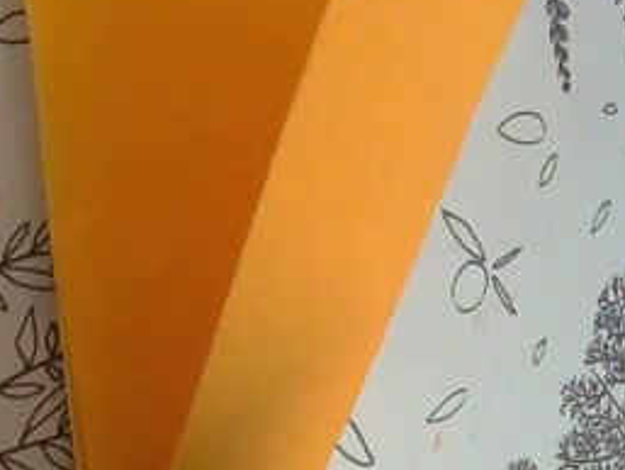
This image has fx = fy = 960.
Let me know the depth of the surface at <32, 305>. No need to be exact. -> 0.08 m
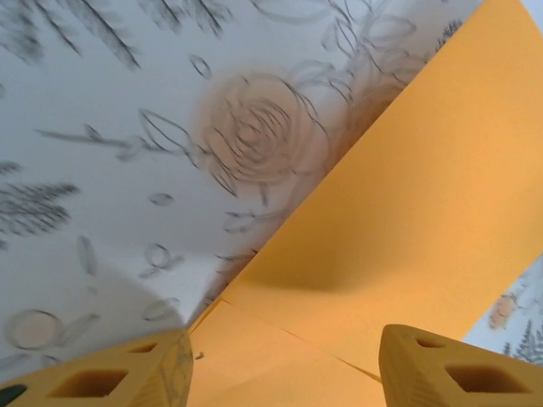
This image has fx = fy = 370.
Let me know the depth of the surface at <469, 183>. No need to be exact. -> 0.11 m
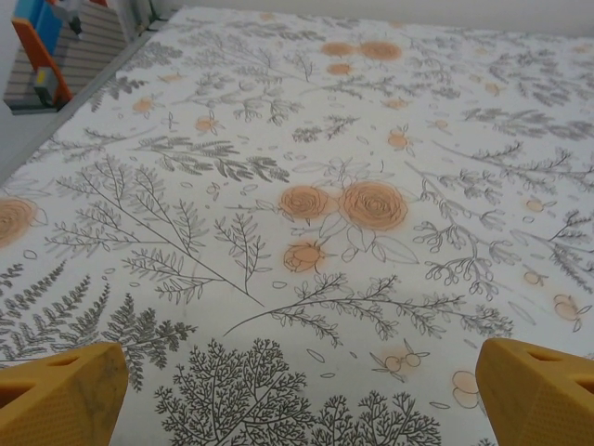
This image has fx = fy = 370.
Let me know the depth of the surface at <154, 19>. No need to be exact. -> 0.44 m
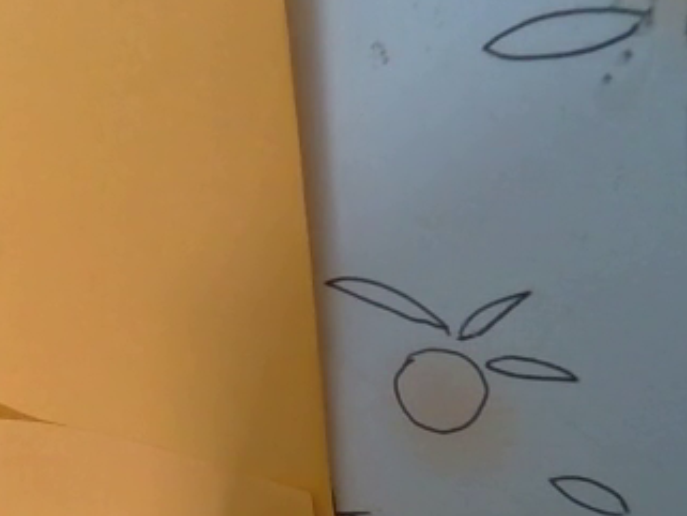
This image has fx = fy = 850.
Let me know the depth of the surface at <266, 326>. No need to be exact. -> 0.08 m
